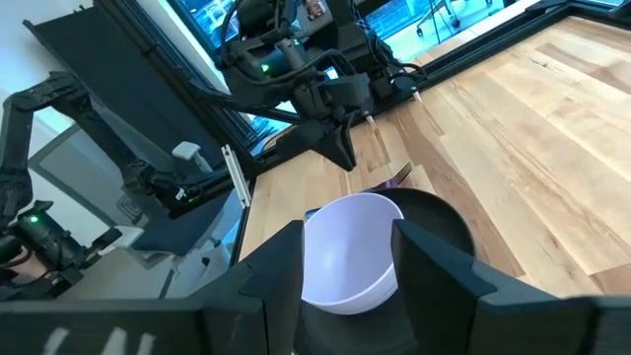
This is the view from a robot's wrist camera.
> After a 52 cm push forward along its pointing axis, is the end effector still shy of the fork at (401, 177)? (Y/N)
N
> How far do the arm's fingertips sit from the bowl at (349, 284)?
It's 30.2 cm.
> What lateral offset separates the fork at (401, 177) from the gripper's fingertips?
Best guess: 11.7 cm to the right.
